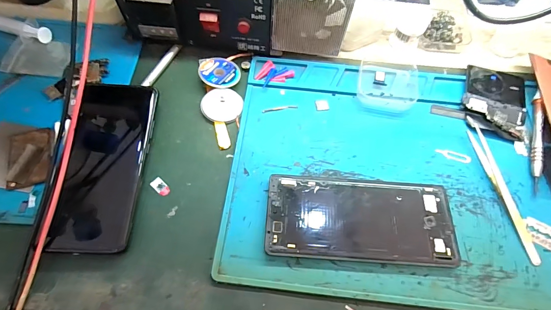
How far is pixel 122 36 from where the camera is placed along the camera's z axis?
35.7 centimetres

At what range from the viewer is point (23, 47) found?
35.2 cm

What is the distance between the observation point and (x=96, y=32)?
1.130 ft

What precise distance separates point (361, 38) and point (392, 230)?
0.238 m

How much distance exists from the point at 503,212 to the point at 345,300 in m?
0.169

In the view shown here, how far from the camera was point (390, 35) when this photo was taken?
386 mm

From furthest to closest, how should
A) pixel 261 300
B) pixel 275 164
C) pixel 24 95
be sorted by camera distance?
pixel 24 95, pixel 275 164, pixel 261 300

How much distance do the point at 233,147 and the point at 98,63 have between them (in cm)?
18.4

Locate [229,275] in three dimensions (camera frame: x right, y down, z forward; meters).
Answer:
(-0.038, 0.100, 0.253)

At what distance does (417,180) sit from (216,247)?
19.9 centimetres

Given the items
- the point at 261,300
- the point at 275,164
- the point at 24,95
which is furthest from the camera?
the point at 24,95

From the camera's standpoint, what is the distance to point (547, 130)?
308 mm

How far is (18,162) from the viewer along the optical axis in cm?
29.1

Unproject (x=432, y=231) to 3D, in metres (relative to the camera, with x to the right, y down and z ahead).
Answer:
(0.137, 0.067, 0.268)

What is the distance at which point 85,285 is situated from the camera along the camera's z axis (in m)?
0.248

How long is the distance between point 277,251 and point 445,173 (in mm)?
182

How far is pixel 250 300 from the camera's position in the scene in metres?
0.247

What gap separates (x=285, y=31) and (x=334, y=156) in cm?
14.7

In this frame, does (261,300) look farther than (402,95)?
No

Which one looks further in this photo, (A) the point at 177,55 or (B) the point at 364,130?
(A) the point at 177,55

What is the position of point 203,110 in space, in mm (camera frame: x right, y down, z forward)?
(-77, -48, 327)

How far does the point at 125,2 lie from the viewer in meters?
0.312

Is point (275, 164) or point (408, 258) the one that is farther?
point (275, 164)
